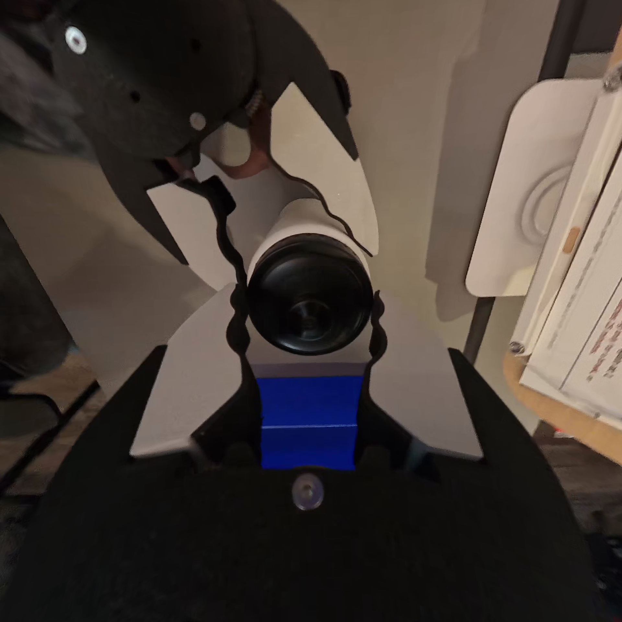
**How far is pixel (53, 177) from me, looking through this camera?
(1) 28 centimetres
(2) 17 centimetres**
1

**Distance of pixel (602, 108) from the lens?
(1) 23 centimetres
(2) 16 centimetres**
2

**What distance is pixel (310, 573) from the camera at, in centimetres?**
4 centimetres.

